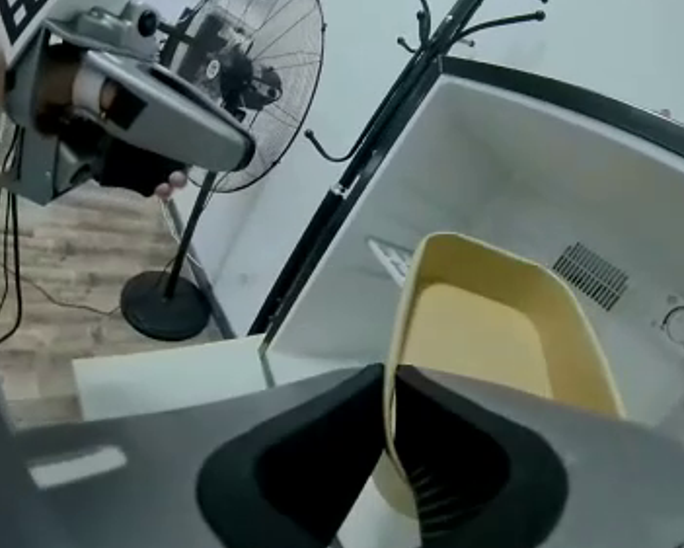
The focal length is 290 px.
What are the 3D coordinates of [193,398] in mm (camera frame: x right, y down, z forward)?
(-190, 162, 362)

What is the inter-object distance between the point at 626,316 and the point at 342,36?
123.7 cm

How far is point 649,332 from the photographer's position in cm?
21.7

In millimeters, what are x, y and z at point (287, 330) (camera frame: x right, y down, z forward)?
(-73, 75, 398)

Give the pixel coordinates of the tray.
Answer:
(497,330)

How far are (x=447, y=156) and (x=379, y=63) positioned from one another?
0.757 m

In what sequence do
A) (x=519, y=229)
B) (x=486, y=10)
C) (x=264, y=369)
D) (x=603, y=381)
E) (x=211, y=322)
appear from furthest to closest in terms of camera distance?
(x=211, y=322)
(x=486, y=10)
(x=264, y=369)
(x=519, y=229)
(x=603, y=381)

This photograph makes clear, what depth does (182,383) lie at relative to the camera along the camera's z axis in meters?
0.370

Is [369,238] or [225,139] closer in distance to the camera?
[225,139]

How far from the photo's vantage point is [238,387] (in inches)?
16.21

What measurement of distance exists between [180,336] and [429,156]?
1.315 metres

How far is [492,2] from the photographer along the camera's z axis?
22.34 inches

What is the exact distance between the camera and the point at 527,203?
1.134ft

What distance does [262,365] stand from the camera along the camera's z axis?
42.7 centimetres

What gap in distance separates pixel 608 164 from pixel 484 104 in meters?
0.123

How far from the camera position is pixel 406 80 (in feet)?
1.738

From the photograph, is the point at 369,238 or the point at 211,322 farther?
the point at 211,322

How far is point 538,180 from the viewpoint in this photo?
0.299 metres
